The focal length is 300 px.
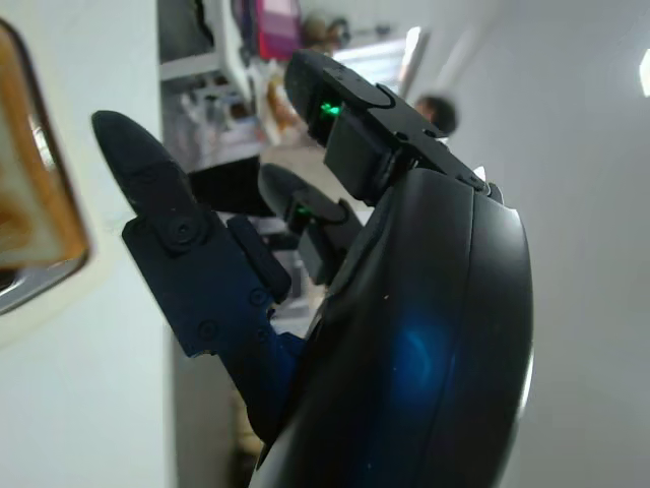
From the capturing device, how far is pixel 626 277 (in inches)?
84.15

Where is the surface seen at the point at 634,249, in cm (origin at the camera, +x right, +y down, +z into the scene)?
(229.3, 7.8, 212.3)

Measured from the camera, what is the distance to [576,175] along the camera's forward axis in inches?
94.46

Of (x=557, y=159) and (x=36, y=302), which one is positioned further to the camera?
(x=557, y=159)

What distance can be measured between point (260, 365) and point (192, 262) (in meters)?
0.029

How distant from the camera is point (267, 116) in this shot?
67.74 inches

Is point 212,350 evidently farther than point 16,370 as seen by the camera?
No

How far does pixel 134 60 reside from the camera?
542 millimetres

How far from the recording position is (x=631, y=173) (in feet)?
7.127

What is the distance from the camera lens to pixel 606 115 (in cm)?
229.7

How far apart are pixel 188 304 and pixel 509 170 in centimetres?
324.8

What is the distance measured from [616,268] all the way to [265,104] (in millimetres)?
2701

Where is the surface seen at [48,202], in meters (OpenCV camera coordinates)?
(-0.162, -0.022, 0.183)

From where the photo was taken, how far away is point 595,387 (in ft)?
7.102

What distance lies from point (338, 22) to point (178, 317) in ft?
13.344

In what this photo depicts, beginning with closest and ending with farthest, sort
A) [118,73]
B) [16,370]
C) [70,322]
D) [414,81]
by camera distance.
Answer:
[16,370] < [70,322] < [118,73] < [414,81]

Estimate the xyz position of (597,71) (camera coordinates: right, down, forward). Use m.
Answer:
(2.265, -1.333, 2.358)

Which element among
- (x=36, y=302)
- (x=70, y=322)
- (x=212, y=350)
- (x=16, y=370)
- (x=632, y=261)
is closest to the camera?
(x=212, y=350)

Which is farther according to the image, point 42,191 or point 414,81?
point 414,81

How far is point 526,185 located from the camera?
2.616 metres

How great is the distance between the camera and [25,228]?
16.4 cm

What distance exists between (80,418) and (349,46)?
3.985 m

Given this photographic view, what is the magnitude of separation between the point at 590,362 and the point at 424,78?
3.093 metres
